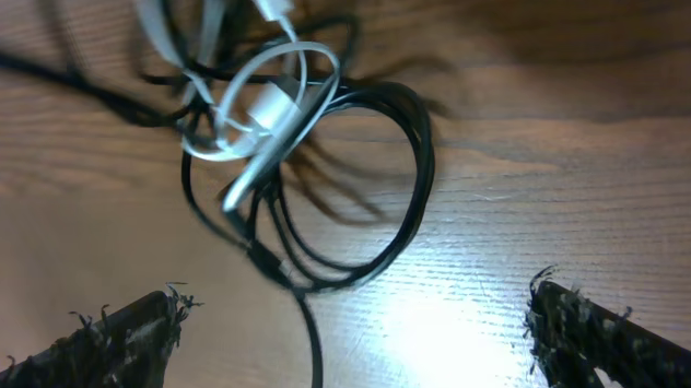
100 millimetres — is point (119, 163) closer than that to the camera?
No

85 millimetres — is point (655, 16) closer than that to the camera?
No

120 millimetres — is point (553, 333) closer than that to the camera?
Yes

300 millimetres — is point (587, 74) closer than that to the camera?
Yes

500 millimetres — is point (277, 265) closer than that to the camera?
Yes

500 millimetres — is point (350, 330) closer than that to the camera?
Yes

